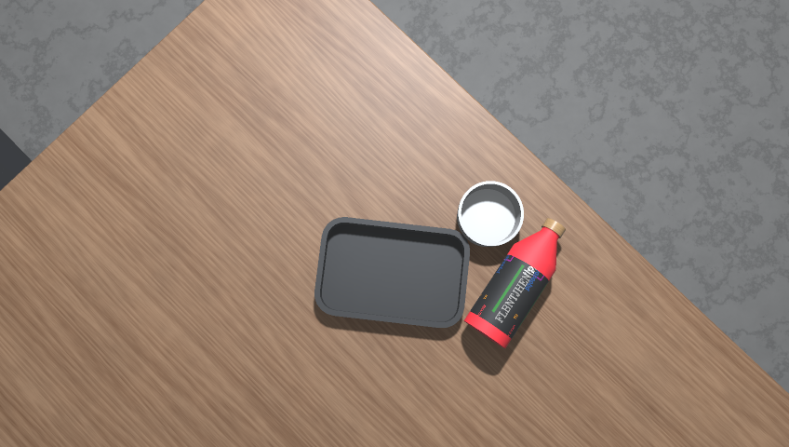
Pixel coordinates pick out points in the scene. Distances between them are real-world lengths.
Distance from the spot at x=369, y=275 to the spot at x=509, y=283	19cm
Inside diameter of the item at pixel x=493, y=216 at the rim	8cm
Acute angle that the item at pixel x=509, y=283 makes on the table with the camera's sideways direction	56°
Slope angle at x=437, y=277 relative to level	0°
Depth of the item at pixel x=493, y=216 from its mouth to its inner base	3cm
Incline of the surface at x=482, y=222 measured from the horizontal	0°
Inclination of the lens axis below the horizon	83°
